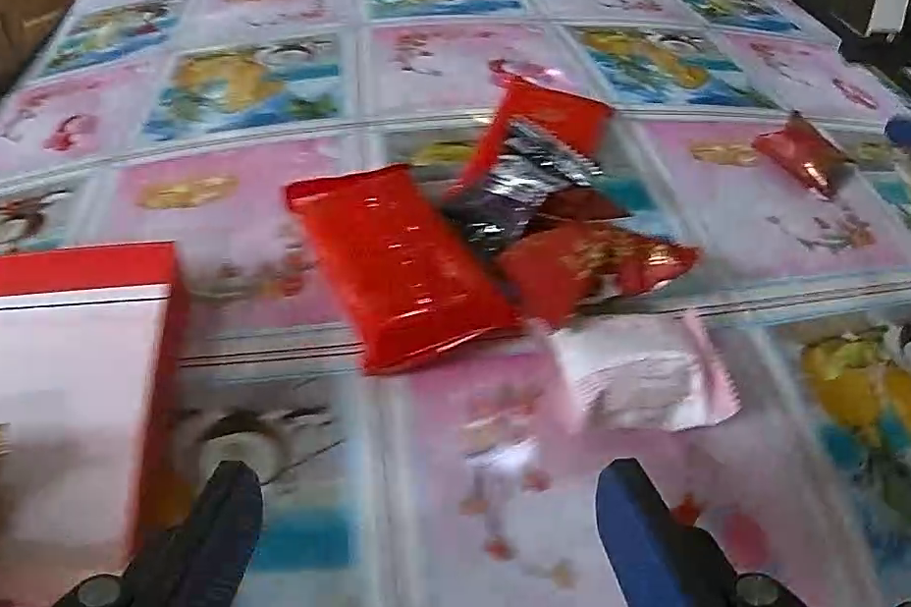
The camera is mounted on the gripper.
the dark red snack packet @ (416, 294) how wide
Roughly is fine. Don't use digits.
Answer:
Five centimetres.
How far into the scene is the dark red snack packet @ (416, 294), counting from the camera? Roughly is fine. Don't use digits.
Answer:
Twenty-one centimetres.
